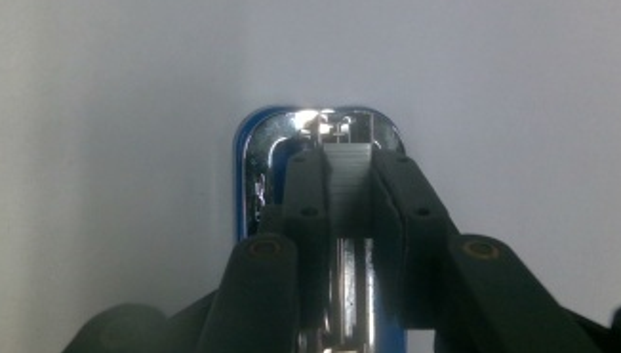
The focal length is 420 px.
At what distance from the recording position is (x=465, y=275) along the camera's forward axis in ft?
0.204

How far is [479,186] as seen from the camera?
0.510 ft

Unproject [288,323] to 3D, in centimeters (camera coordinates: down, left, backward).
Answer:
(1.9, 0.3, -5.4)

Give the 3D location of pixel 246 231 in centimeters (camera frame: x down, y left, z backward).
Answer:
(1.7, 1.9, -12.7)

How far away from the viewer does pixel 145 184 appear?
13.8 centimetres

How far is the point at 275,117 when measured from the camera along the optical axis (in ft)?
0.426

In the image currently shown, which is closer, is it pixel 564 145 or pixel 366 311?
pixel 366 311

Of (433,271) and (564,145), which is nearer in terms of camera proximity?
(433,271)

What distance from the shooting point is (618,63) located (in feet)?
0.543

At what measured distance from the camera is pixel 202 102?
141 millimetres

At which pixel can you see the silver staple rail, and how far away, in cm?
[345,180], 9.3 cm

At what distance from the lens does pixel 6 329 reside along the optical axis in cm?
13.1

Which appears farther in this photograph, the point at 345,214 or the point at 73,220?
the point at 73,220

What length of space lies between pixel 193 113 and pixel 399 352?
105 millimetres

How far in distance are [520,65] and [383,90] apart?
5.7 centimetres

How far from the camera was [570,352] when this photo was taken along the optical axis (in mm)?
49

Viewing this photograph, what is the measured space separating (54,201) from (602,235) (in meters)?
0.200

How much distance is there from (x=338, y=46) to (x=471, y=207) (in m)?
0.077
